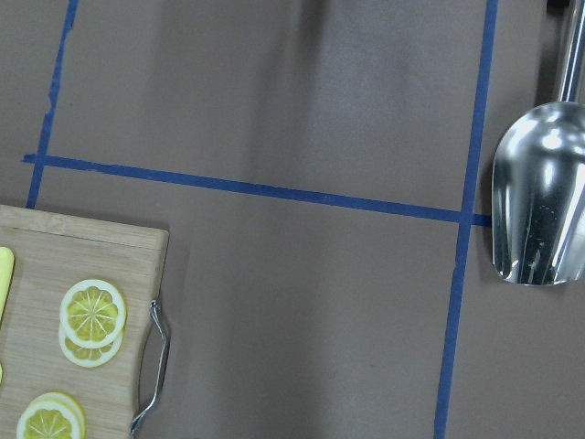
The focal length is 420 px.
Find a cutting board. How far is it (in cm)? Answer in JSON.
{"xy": [61, 251], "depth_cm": 38.3}
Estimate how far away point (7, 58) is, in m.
0.422
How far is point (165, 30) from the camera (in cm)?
41.1
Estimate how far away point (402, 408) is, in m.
0.363
